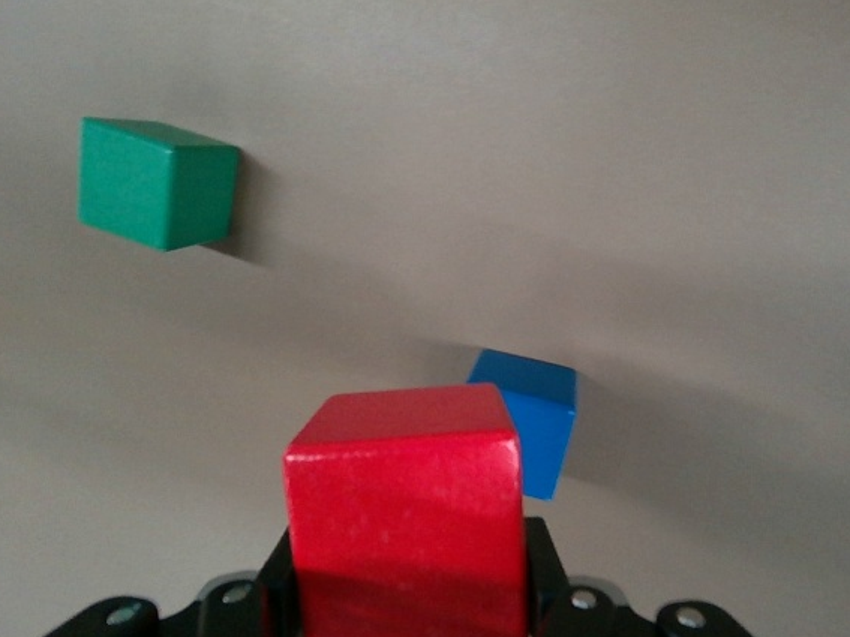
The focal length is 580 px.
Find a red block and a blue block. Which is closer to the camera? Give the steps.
Red block: at (402, 478), depth: about 11.9 cm
Blue block: at (538, 388), depth: about 26.0 cm
Comparison: 11.9 < 26.0
Closer to the camera: red block
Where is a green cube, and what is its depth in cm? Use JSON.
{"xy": [158, 182], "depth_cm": 25.6}
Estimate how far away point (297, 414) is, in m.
0.33
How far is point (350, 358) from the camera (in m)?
0.32
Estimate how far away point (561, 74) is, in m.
0.25
